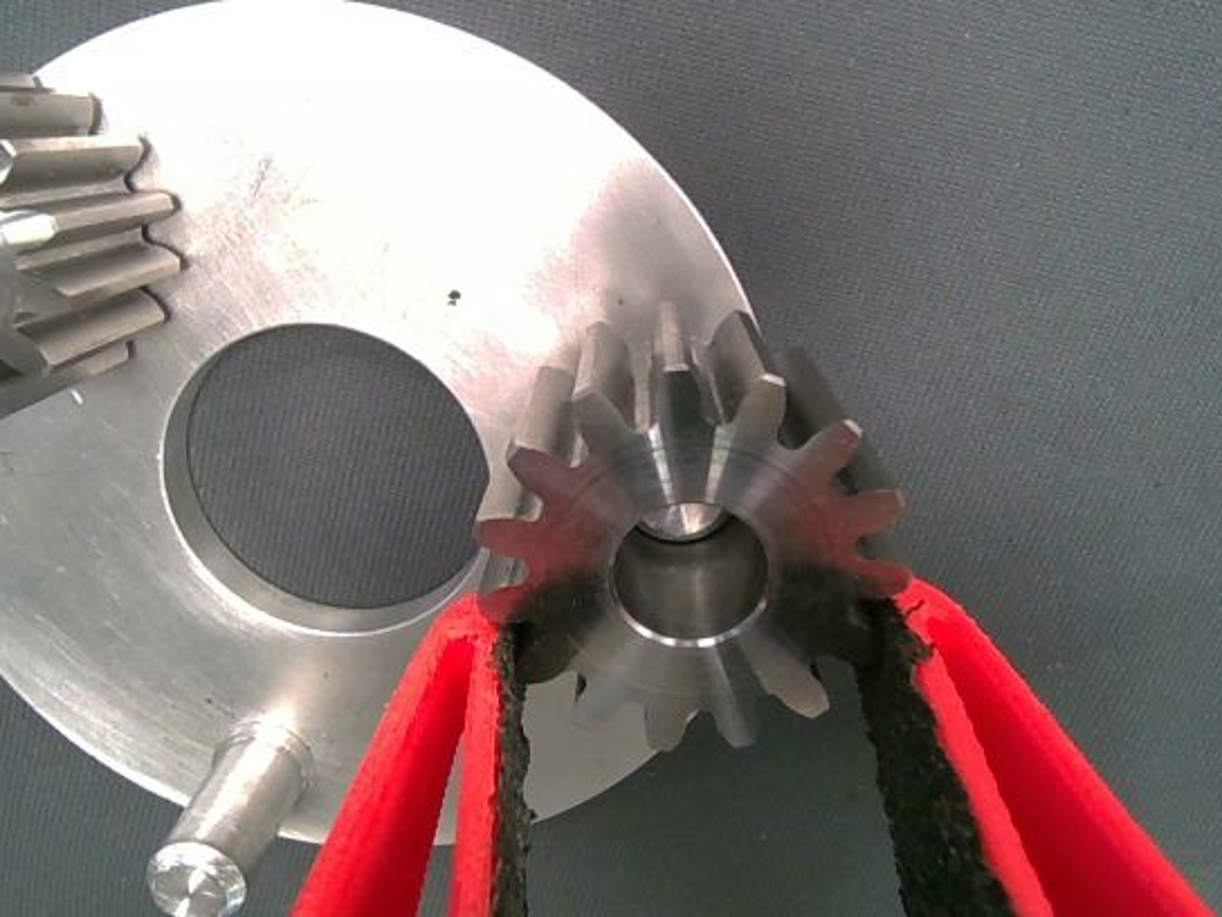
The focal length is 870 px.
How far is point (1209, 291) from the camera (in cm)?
12.2
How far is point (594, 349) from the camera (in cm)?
9.4
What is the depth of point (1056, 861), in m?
0.066
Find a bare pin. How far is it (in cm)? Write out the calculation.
Location: (228, 839)
Edge pixels: (192, 799), (267, 844)
Size in the image = sqrt((267 - 192)^2 + (844 - 799)^2) = 87 px
True size: about 1.3 cm
Depth = focal length * true size / size in the image = 870 * 1.3 / 87 = 13.0 cm
